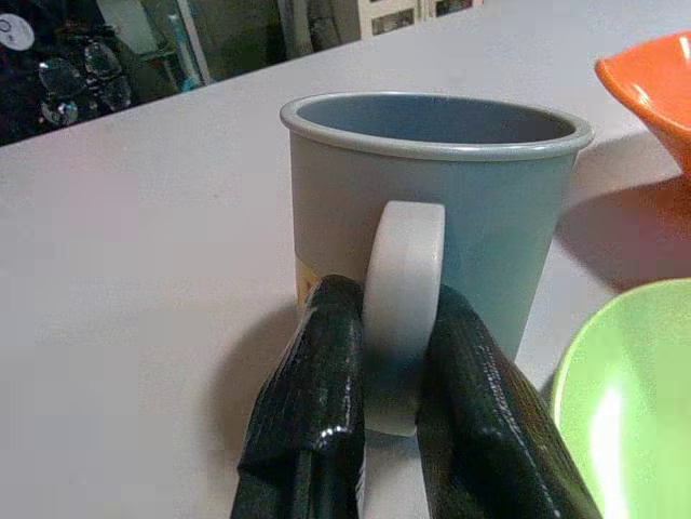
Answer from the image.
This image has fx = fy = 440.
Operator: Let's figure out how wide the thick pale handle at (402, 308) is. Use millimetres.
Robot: It measures about 12 millimetres.
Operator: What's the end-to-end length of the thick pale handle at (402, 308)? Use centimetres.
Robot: It's 4.6 centimetres long.
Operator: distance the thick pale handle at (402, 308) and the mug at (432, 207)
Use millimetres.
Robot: They're about 28 millimetres apart.
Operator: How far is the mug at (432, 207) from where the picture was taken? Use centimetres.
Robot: The depth is 9.0 centimetres.
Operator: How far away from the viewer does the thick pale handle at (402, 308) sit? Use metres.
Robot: 0.071 metres, roughly.
